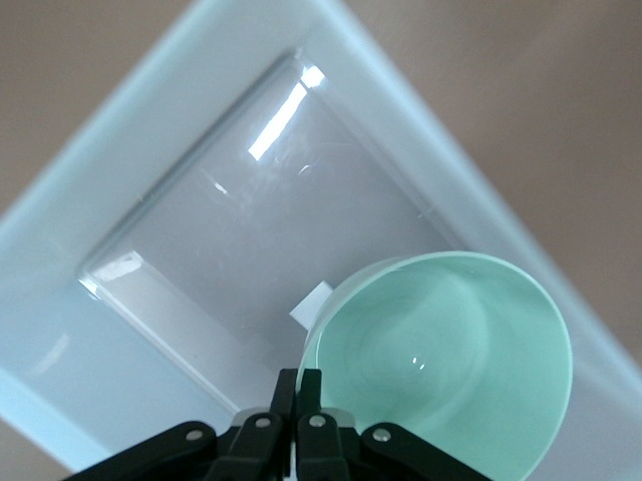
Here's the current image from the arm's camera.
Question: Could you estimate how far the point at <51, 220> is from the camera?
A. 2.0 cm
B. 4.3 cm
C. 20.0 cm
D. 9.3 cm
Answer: C

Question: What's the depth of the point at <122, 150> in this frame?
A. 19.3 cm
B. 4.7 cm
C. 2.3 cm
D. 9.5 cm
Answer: A

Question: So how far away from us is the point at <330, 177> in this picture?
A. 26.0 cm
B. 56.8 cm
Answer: A

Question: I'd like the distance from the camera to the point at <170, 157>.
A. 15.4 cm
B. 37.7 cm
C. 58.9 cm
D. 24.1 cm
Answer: D

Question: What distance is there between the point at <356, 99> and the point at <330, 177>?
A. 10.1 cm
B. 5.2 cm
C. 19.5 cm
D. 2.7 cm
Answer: B

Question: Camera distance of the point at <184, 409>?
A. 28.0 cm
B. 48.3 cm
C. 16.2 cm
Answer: A

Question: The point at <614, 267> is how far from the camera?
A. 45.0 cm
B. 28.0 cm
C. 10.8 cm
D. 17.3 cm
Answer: B

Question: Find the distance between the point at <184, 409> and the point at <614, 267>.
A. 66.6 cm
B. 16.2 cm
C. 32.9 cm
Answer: C

